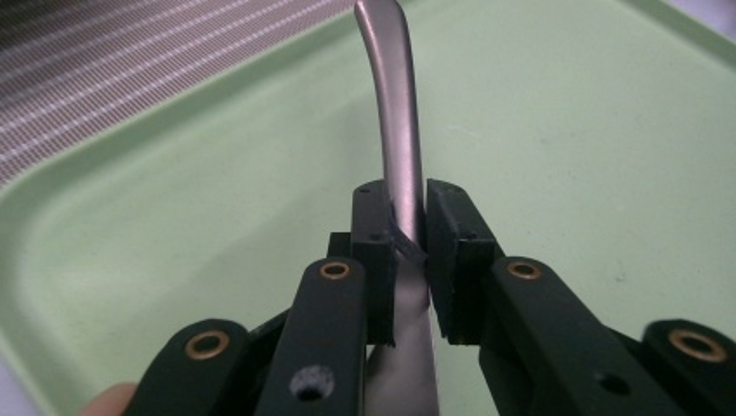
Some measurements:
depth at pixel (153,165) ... 144 mm.
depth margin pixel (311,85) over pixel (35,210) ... 53 mm.
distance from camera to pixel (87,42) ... 170 mm.
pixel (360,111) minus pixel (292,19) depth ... -27 mm.
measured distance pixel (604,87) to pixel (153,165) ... 240 mm.
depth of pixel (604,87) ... 219 mm.
